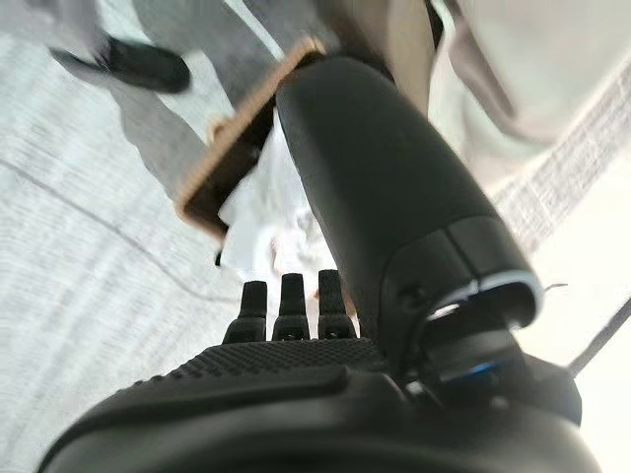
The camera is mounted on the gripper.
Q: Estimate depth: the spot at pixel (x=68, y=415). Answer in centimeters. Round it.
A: Close to 65 cm.
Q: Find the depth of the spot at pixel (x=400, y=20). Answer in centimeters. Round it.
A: 38 cm from the camera.
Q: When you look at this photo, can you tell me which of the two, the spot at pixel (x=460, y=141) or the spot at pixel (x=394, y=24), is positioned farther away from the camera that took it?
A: I think the spot at pixel (x=460, y=141).
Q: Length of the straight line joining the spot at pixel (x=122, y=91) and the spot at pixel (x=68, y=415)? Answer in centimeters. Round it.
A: Around 69 cm, point to point.
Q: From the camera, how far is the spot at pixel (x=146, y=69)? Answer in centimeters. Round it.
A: 50 cm, roughly.
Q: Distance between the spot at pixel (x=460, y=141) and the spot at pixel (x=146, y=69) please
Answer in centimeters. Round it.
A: Straight line: 52 cm.
